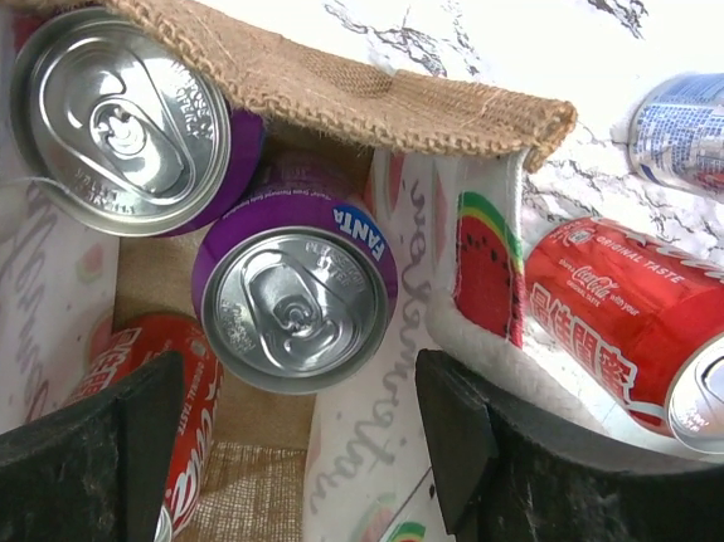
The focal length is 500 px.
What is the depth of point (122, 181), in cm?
12.5
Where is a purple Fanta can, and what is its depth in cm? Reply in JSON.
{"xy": [296, 308], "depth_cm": 14.1}
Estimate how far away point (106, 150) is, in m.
0.12
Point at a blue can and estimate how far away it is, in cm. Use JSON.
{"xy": [686, 131], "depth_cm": 20.6}
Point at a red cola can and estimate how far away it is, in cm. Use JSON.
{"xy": [198, 419], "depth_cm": 20.6}
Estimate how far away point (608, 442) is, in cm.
8.0
